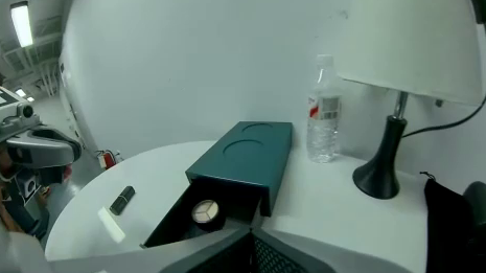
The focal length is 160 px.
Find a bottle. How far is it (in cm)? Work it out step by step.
Location: (325, 124)
Edges: (309, 108), (340, 110)
Apparent size = sqrt((340 - 309)^2 + (110 - 108)^2) = 31 px
Real size ≈ 6.0 cm
Distance = focal length * real size / apparent size = 160 * 6.0 / 31 = 31.0 cm
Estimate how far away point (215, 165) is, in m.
0.266
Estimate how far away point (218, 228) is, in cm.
23.0
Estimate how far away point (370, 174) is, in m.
0.251
